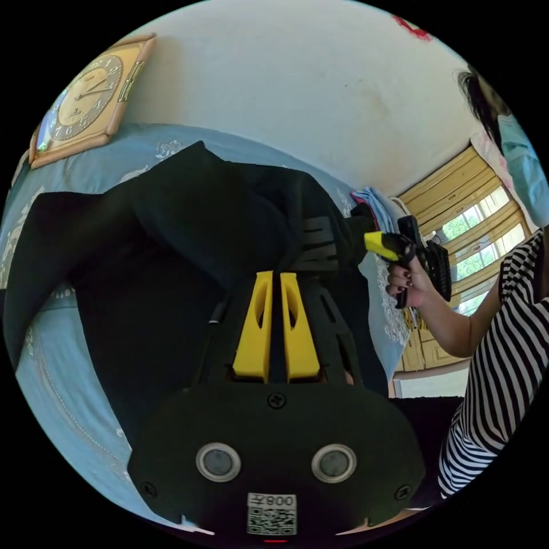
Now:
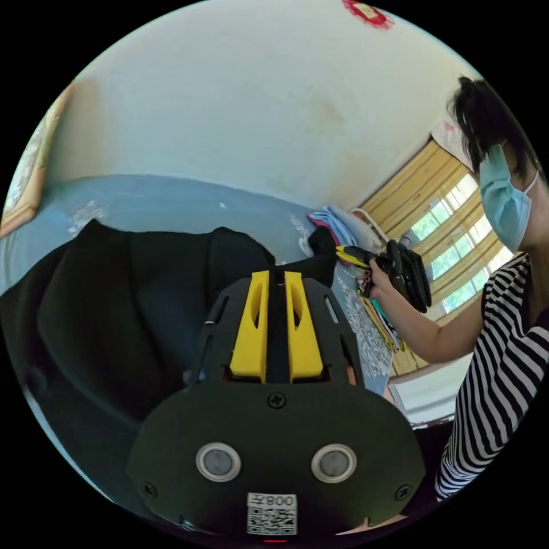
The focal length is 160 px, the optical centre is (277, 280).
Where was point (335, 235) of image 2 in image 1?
[374, 214]
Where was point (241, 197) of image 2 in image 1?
[298, 164]
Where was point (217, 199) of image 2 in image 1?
[280, 162]
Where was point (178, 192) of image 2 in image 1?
[249, 149]
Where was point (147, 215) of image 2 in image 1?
[228, 159]
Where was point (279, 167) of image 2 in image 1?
[332, 145]
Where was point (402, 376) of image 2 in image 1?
[409, 372]
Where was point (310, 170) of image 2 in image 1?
[357, 152]
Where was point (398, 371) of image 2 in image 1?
[407, 367]
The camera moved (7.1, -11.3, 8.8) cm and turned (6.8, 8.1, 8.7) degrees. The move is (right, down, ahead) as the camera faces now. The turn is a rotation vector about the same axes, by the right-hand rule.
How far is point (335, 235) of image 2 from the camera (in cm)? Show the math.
Same point in image 1: (374, 214)
Lens distortion: too large to triangulate
Estimated depth ≈ 74.8 cm
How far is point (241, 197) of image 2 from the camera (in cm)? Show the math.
Same point in image 1: (298, 164)
Lens distortion: too large to triangulate
Estimated depth ≈ 56.8 cm
